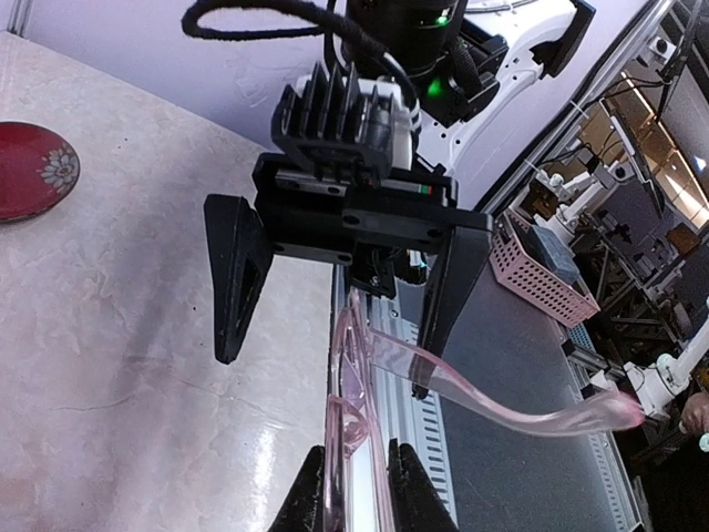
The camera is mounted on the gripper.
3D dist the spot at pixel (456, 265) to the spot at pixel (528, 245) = 26 inches.
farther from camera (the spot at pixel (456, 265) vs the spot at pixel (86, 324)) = The spot at pixel (86, 324).
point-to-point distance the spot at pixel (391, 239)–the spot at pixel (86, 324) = 9 inches.
